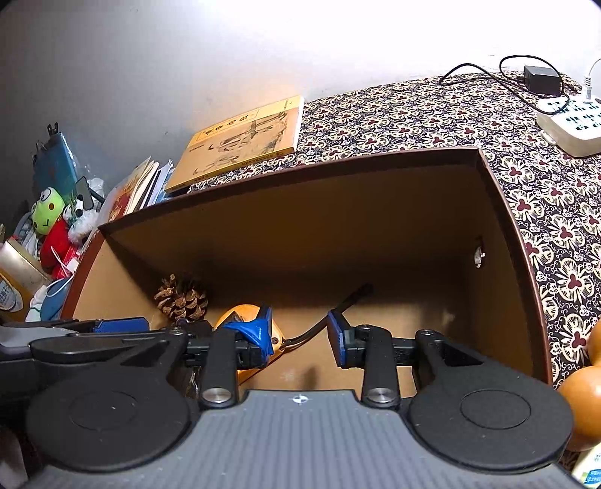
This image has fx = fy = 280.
Prompt: How far from the camera would you say point <384, 35> is?
[1] 13.6 inches
[2] 29.9 inches
[3] 44.4 inches
[4] 20.2 inches
Response: 1

Prompt: Estimate depth: point <489, 108>.
[1] 6.8 inches
[2] 31.7 inches
[3] 11.3 inches
[4] 18.9 inches
Response: 3

Prompt: What distance is point <441, 369> from the camera at?
[1] 1.3 inches
[2] 2.5 inches
Response: 2

Prompt: Any idea how far point <501, 79> is from point <441, 369>?
[1] 9.8 inches
[2] 19.6 inches
Response: 2

Prompt: Any idea how far point <171, 269> is from point <489, 108>?
[1] 17.5 inches
[2] 59.2 inches
[3] 9.5 inches
[4] 32.2 inches
Response: 1

Prompt: Estimate depth: point <501, 79>.
[1] 12.4 inches
[2] 8.1 inches
Response: 1

Prompt: Depth reading at point <171, 269>?
[1] 5.3 inches
[2] 20.1 inches
[3] 10.3 inches
[4] 2.7 inches
Response: 3

